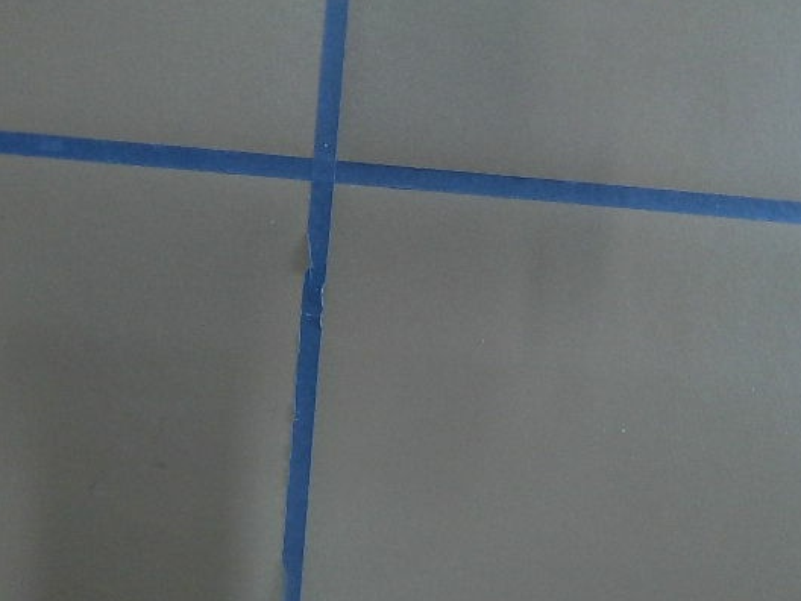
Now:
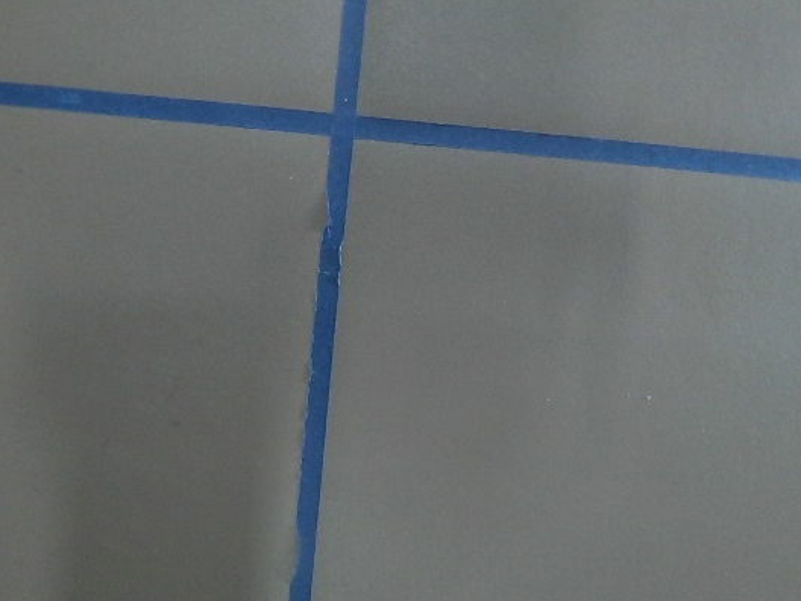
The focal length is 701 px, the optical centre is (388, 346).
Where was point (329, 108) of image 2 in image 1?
[310, 153]
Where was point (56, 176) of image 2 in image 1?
[39, 223]
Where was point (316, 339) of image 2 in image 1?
[299, 379]
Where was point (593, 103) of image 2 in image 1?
[566, 147]
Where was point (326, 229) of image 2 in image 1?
[308, 272]
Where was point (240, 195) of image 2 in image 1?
[222, 239]
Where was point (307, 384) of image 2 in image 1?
[291, 424]
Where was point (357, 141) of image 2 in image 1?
[337, 186]
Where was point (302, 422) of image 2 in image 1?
[287, 461]
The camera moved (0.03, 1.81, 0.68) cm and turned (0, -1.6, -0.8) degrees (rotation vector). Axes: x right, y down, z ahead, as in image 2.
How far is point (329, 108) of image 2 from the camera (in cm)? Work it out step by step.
In image 1: (310, 153)
Lens distortion: small
With the camera's turn undone = (310, 153) rotated by (0, 1.6, 0.8) degrees = (332, 153)
Shift in y = 153 - 108 = 45 px
Pixels from centre = 153 - 346 = -193 px
Depth = (focal length · move down - pixels from centre · move ahead) / shift = (701 · 1.81 - (-193) · 0.68) / 45 = (1268.81 - (-131.24)) / 45 = 1400.05 / 45 = 31.1 cm
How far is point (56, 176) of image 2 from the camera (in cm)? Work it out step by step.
In image 1: (39, 223)
Lens distortion: small
With the camera's turn undone = (39, 223) rotated by (0, 1.6, 0.8) degrees = (65, 220)
Shift in y = 220 - 176 = 44 px
Pixels from centre = 220 - 346 = -126 px
Depth = (focal length · move down - pixels from centre · move ahead) / shift = (701 · 1.81 - (-126) · 0.68) / 44 = (1268.81 - (-85.68)) / 44 = 1354.49 / 44 = 30.8 cm
